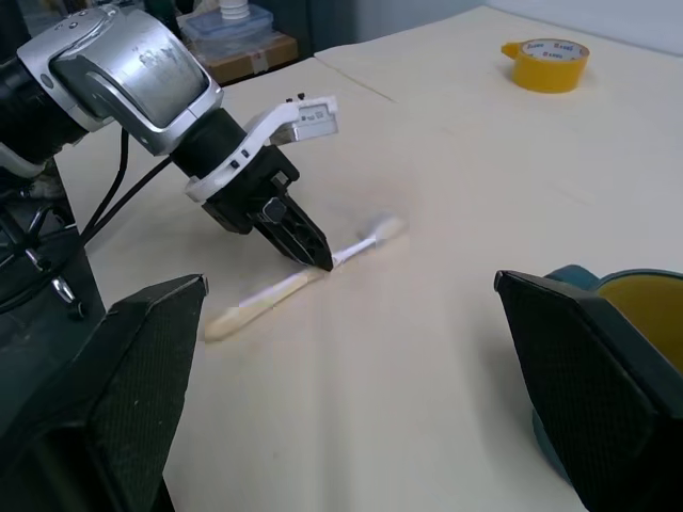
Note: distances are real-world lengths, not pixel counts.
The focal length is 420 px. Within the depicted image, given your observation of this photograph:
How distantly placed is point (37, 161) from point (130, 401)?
0.265 metres

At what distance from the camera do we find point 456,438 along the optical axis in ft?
0.777

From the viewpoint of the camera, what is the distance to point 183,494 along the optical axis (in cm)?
23.0

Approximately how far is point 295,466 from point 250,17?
104.2 centimetres

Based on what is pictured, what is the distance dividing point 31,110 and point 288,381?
8.67 inches

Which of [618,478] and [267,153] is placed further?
[267,153]

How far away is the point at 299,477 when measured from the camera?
232mm

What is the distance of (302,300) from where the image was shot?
0.321 m

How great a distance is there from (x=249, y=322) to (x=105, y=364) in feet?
0.831

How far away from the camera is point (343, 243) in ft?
1.186

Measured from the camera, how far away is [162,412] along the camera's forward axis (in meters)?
0.073

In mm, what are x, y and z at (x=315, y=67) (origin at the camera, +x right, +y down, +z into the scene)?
(-32, -300, 678)

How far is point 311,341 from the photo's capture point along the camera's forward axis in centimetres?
29.5

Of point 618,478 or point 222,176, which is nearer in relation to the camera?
point 618,478

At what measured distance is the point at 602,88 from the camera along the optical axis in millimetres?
542

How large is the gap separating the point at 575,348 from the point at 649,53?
73.1 centimetres

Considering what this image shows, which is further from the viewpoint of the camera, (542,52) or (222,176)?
(542,52)

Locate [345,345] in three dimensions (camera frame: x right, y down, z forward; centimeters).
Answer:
(0.7, 6.3, 29.1)

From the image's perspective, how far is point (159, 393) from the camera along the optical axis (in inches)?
2.86

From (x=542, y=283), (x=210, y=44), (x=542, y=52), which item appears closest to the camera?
(x=542, y=283)

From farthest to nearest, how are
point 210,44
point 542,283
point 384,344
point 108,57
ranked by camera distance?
point 210,44, point 384,344, point 108,57, point 542,283

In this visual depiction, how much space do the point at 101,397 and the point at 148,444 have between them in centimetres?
1.6

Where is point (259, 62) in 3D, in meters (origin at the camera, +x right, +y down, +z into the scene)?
(-0.173, -0.441, 0.968)
